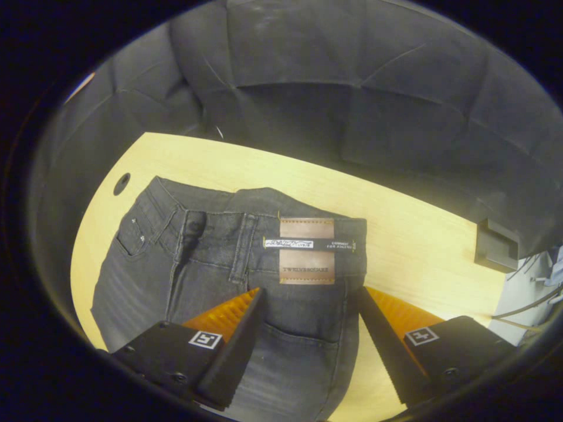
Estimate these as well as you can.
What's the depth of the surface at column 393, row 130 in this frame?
Looks like 42.7 cm.
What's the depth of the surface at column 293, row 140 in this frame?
Looks like 60.9 cm.
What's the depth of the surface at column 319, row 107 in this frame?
Looks like 44.6 cm.
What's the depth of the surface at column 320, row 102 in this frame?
Looks like 42.9 cm.
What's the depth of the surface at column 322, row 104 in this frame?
Looks like 43.0 cm.
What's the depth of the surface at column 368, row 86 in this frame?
Looks like 32.9 cm.
